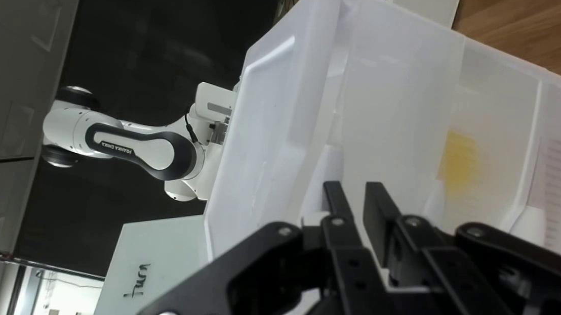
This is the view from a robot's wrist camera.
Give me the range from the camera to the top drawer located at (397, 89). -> Approx. 22.8 centimeters.
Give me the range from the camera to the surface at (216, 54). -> Approx. 216.2 centimeters.
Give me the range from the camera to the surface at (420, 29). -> Approx. 23.4 centimeters.
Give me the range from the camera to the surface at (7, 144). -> Approx. 360.9 centimeters.
